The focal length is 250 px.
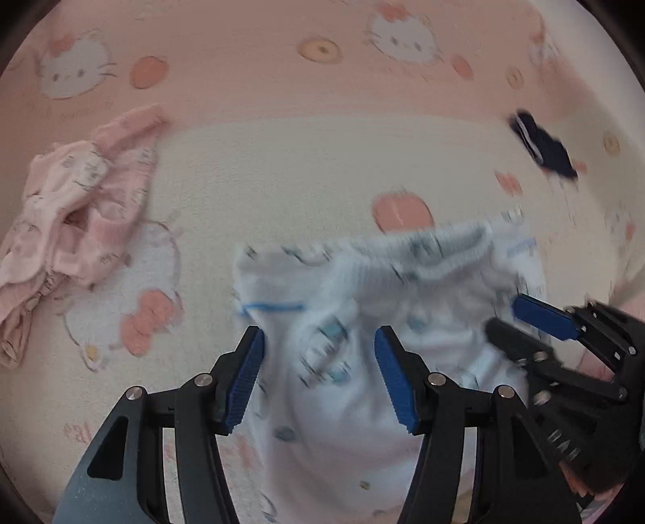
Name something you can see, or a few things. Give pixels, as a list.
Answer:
- crumpled pink garment (81, 210)

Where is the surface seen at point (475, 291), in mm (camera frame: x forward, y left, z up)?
(147, -108, -17)

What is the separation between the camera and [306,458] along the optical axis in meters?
0.102

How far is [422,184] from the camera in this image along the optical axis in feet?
0.633

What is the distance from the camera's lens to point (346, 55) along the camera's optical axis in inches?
10.55

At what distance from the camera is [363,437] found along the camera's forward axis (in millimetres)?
109

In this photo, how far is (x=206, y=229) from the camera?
15.3 centimetres

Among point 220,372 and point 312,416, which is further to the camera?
point 312,416

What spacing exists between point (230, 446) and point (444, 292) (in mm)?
157

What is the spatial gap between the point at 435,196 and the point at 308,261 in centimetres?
13.3

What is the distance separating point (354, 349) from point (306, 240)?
76 millimetres

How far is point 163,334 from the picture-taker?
0.405ft

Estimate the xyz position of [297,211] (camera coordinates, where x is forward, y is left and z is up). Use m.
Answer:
(0.167, 0.015, 0.039)

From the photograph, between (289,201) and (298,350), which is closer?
(298,350)

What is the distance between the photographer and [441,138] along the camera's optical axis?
230 millimetres

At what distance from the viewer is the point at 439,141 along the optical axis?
0.226 m

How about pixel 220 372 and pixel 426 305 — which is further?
pixel 426 305

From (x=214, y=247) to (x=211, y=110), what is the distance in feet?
0.521
